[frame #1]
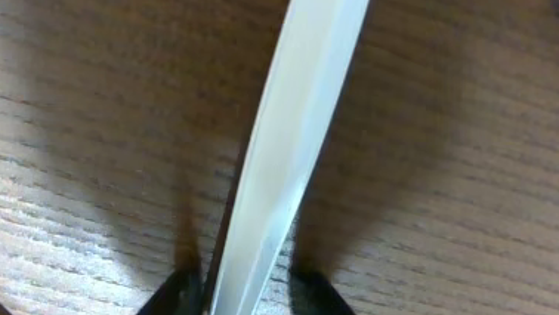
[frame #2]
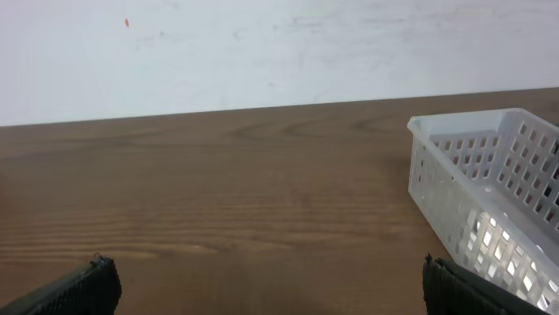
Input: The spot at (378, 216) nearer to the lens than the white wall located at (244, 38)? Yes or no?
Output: yes
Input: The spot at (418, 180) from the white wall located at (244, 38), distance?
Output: 36.2 centimetres
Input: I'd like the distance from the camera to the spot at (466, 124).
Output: 35.3 centimetres
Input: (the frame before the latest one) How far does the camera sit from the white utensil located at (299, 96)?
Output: 7.4 centimetres
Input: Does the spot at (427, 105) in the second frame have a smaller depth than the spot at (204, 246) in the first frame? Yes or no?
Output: no
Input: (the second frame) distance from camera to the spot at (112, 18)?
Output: 51.6 centimetres
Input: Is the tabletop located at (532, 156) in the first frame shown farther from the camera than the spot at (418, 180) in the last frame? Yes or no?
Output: no
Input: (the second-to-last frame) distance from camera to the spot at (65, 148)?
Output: 7.8 centimetres
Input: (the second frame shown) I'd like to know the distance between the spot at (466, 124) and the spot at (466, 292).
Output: 32.4 centimetres
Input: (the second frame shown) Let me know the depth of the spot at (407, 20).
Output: 55.4 centimetres
